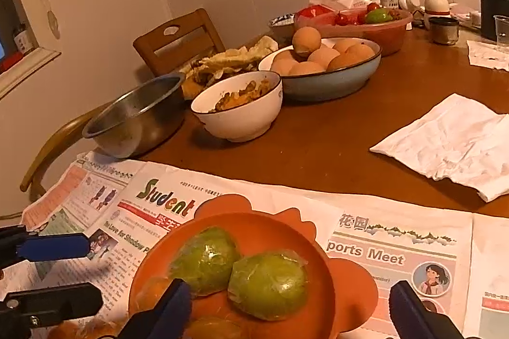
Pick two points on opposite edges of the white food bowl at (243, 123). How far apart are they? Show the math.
Actual span ≈ 9.5 cm
Edge pixels: (202, 122), (282, 93)
Span in the image = sqrt((282 - 202)^2 + (122 - 93)^2) = 85 px
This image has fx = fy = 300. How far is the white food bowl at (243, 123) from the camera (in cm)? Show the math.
Depth = focal length * actual span / span in the image = 300 * 9.5 / 85 = 33.5 cm
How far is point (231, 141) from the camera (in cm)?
35.6
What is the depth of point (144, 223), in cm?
27.9
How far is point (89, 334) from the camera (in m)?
0.170
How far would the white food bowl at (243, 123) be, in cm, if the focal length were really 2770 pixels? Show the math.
Depth = focal length * actual span / span in the image = 2770 * 9.5 / 85 = 309.6 cm
